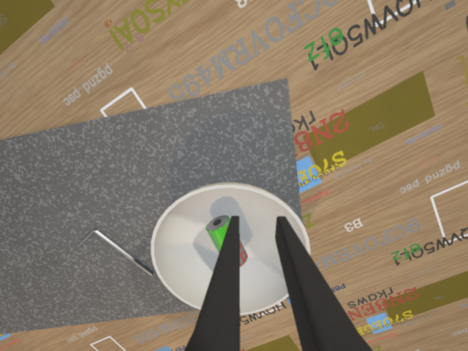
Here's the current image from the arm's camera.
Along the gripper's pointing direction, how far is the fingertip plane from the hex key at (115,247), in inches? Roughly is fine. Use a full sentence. In the gripper's forward direction, the gap from the tips to the hex key at (115,247) measures 5 in.
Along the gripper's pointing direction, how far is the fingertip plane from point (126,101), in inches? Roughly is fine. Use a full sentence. In the gripper's forward direction, the gap from the tips to point (126,101) measures 5 in.
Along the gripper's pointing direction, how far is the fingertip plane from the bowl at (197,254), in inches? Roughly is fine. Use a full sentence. In the gripper's forward direction, the gap from the tips to the bowl at (197,254) measures 4 in.
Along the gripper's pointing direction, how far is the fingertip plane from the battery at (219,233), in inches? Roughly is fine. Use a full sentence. In the gripper's forward direction, the gap from the tips to the battery at (219,233) measures 4 in.
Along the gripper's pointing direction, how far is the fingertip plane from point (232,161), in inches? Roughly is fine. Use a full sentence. In the gripper's forward direction, the gap from the tips to point (232,161) measures 5 in.
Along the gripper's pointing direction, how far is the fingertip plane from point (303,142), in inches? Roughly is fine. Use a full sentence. In the gripper's forward direction, the gap from the tips to point (303,142) measures 5 in.
